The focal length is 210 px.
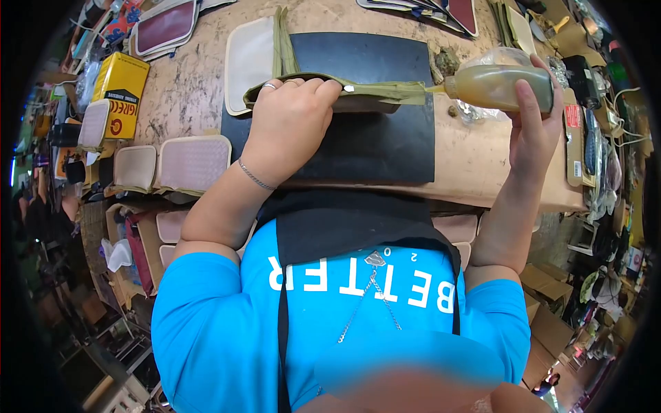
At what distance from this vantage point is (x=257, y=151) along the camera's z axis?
20.6 centimetres

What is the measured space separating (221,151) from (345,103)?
0.238 m

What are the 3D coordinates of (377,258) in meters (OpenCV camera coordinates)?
(0.046, 0.061, 0.229)

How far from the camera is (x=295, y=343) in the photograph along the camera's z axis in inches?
6.15

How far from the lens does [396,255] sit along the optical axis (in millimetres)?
231

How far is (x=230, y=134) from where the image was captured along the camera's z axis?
343mm

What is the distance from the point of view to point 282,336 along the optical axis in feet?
0.502

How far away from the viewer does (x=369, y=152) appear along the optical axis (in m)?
0.358

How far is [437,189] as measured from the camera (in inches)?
15.42

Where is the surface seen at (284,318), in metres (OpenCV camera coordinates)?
(-0.046, 0.102, 0.165)

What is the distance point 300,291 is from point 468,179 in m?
0.393

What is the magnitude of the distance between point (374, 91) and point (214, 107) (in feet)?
1.101

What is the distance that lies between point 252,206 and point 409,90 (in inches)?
9.45

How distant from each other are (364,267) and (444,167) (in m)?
0.282

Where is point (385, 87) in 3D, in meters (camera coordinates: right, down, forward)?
(0.060, -0.142, 0.228)

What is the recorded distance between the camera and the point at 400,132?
0.352 m

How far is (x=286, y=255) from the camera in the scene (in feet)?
0.700

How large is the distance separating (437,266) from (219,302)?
24.5 centimetres
